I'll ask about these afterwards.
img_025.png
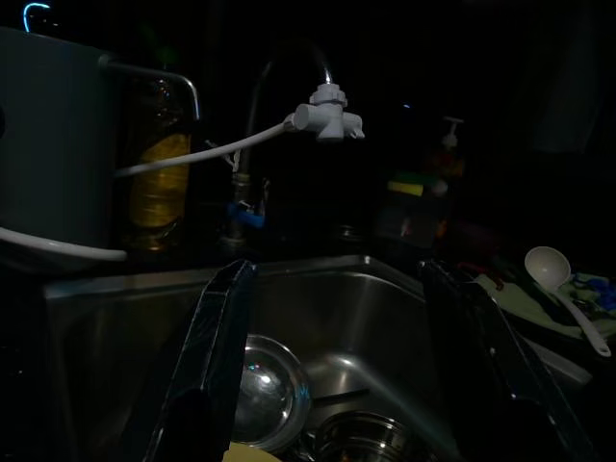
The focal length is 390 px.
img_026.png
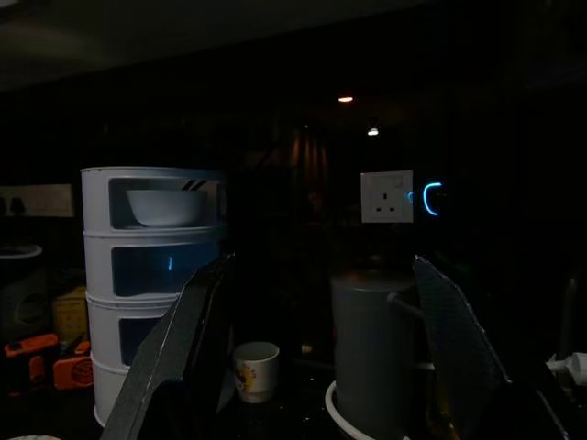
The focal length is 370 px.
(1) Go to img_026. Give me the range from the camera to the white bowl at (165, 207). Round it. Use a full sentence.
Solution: The range from the camera to the white bowl at (165, 207) is 56 cm.
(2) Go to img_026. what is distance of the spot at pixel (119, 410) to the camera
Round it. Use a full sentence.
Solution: Looking through the camera, the spot at pixel (119, 410) is about 7 cm away.
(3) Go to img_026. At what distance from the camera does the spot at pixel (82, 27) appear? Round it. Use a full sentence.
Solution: The estimated depth of the spot at pixel (82, 27) from the camera is 56 cm.
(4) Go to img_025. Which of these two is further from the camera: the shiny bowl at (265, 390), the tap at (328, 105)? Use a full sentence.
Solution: When the shiny bowl at (265, 390) and the tap at (328, 105) are compared by camera distance, the farther is the shiny bowl.
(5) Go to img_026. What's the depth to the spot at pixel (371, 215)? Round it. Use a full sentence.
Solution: The spot at pixel (371, 215) is at a depth of 60 cm.
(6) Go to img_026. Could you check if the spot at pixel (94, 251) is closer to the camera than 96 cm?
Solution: Yes
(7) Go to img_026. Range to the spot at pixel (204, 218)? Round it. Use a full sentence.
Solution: Measured from the camera, the spot at pixel (204, 218) is 60 cm away.
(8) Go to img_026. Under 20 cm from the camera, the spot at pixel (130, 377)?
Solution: Yes
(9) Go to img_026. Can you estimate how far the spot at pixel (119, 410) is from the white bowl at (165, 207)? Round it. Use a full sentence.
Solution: As the crow flies, the white bowl at (165, 207) to the spot at pixel (119, 410) is 52 cm.
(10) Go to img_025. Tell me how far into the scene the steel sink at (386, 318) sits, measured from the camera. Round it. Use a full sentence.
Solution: The range from the camera to the steel sink at (386, 318) is 64 cm.
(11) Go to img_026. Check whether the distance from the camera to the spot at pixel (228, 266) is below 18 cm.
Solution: Yes
